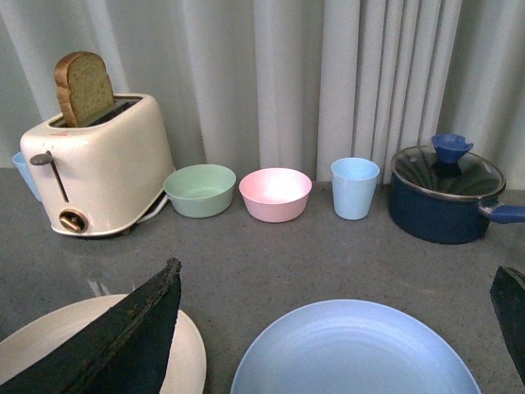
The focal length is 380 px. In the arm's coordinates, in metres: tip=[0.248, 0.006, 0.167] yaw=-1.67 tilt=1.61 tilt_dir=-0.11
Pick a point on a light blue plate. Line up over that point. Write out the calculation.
Light blue plate: at (355, 368)
Where the gripper would land: below the image
Error right in the image: about 0.038 m
Error up in the image: about 0.172 m
Image right, in the arm's axes = (cos(yaw), sin(yaw)) = (cos(-1.67), sin(-1.67)) = (-0.099, -0.995)
Image up, in the arm's axes = (-sin(yaw), cos(yaw)) = (0.995, -0.099)
Move = error right * image right + error up * image up = 0.038 * (-0.099, -0.995) + 0.172 * (0.995, -0.099) = (0.167, -0.055) m
New position = tip + move = (0.248, 0.006) + (0.167, -0.055) = (0.415, -0.049) m
Length of the move = sqrt(0.167^2 + (-0.055)^2) = 0.176 m
Already lined up (within 0.02 m)? 0.176 >= 0.02, so no
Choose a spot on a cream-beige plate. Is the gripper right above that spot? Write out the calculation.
Cream-beige plate: at (38, 334)
Where the gripper would land: below the image
Error right in the image: about -0.287 m
Error up in the image: about 0.195 m
Image right, in the arm's axes = (cos(yaw), sin(yaw)) = (cos(-1.67), sin(-1.67)) = (-0.099, -0.995)
Image up, in the arm's axes = (-sin(yaw), cos(yaw)) = (0.995, -0.099)
Move = error right * image right + error up * image up = -0.287 * (-0.099, -0.995) + 0.195 * (0.995, -0.099) = (0.222, 0.266) m
New position = tip + move = (0.248, 0.006) + (0.222, 0.266) = (0.470, 0.272) m
Length of the move = sqrt(0.222^2 + 0.266^2) = 0.346 m
Lined up (within 0.02 m)? 0.346 >= 0.02, so no
